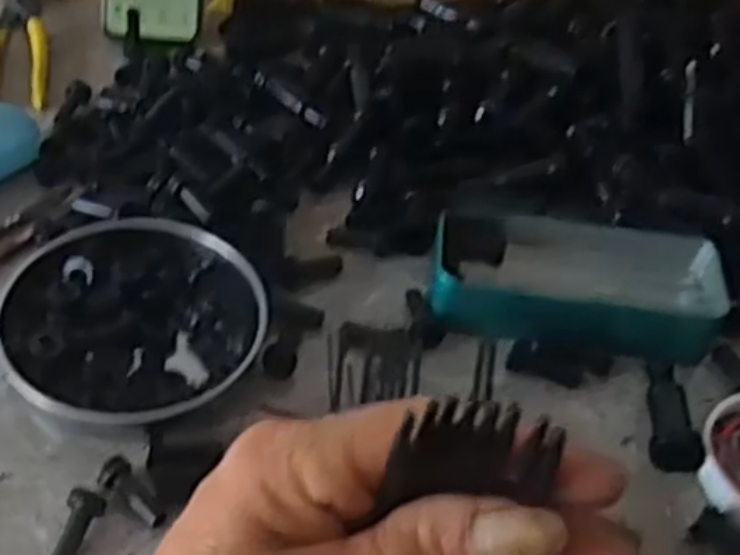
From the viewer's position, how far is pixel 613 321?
1.795 ft

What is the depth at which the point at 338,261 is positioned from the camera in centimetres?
57.3

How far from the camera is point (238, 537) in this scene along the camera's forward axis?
215 mm

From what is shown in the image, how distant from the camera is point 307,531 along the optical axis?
0.729ft

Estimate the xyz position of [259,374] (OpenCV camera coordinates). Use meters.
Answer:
(-0.059, 0.052, 0.505)

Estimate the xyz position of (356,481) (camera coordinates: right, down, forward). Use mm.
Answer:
(-3, 48, 225)

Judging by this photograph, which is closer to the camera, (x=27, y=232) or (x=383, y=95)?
(x=27, y=232)

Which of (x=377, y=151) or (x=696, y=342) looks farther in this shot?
(x=377, y=151)

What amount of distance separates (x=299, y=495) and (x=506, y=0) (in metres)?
0.620

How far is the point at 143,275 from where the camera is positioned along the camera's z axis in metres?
0.521

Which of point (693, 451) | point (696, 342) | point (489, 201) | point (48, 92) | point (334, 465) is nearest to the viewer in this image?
point (334, 465)

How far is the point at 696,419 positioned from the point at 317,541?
1.097 ft

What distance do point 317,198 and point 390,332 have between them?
0.423ft

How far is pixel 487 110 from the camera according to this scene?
2.161ft

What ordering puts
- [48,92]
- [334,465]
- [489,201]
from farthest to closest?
[48,92] > [489,201] > [334,465]

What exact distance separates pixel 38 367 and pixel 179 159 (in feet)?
0.627

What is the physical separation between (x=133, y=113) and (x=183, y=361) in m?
0.216

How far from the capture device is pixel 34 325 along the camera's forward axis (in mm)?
484

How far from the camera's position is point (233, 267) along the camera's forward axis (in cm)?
52.5

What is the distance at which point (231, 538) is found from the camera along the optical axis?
8.47 inches

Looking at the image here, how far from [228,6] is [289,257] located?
0.325 metres

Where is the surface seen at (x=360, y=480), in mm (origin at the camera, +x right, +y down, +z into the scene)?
(-2, 48, 225)

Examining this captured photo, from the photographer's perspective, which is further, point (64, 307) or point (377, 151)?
point (377, 151)
